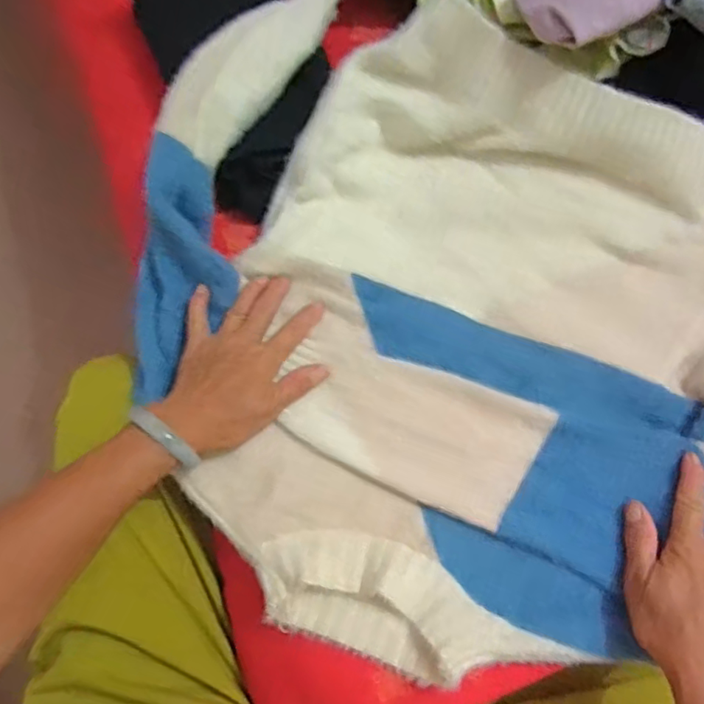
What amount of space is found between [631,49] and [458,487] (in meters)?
0.427

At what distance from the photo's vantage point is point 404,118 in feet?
1.779

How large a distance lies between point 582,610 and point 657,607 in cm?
5.4

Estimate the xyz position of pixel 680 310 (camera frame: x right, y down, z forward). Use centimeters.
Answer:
(29.8, -3.7, 48.5)

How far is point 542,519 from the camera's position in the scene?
16.45 inches

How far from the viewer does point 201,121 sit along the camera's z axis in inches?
19.93

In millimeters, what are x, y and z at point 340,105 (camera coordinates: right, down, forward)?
(-7, -213, 522)

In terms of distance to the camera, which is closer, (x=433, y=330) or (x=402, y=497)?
(x=402, y=497)

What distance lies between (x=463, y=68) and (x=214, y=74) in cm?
21.6

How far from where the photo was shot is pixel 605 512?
0.414 m

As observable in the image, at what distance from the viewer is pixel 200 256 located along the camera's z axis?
0.502 m

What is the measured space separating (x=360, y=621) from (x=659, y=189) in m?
0.474

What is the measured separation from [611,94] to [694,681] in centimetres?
48.5

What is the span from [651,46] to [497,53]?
0.143 metres

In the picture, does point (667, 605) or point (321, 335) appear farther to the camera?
point (321, 335)

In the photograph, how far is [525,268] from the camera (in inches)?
20.09

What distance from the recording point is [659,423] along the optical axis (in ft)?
1.426

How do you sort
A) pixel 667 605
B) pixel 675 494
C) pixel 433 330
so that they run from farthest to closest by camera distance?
1. pixel 433 330
2. pixel 675 494
3. pixel 667 605

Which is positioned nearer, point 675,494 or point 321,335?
point 675,494

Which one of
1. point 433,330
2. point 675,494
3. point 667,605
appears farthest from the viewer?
point 433,330

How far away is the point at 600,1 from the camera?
1.579ft

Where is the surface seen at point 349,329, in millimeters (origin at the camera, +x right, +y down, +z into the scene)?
(0, -18, 506)

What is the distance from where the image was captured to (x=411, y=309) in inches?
19.84
